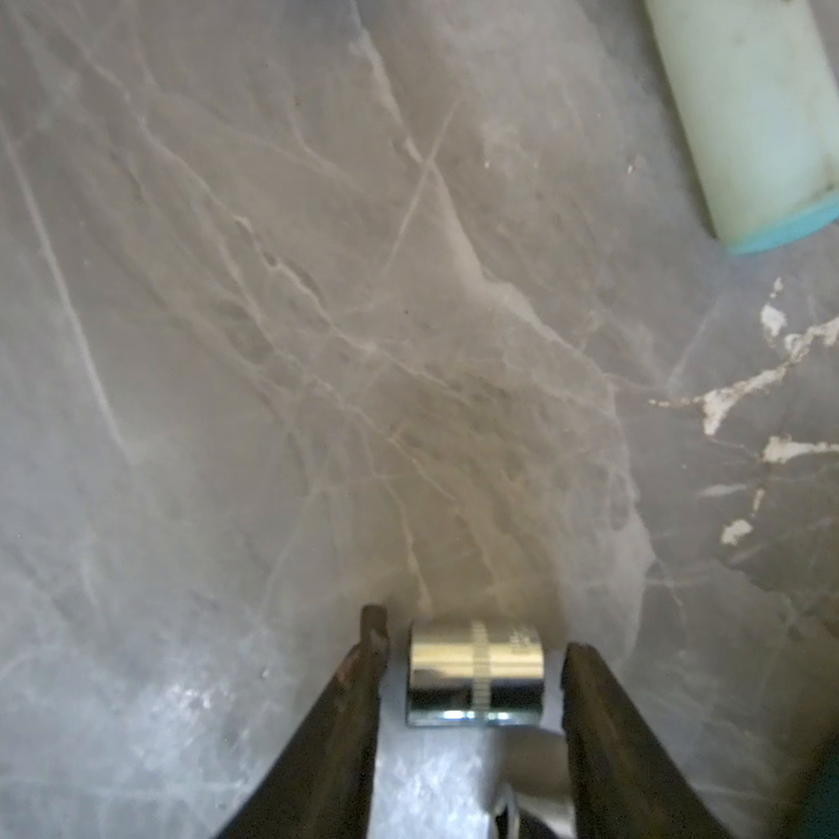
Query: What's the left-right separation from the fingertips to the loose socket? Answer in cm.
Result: 0.2 cm to the right
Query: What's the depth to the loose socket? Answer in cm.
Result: About 9.0 cm
